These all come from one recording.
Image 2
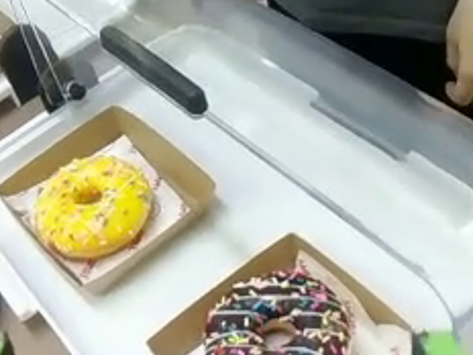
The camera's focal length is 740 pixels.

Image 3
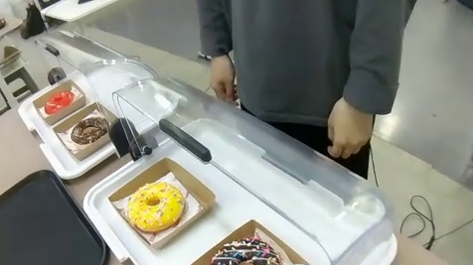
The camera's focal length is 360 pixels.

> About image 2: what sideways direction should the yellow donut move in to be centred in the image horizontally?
right
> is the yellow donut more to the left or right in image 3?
left
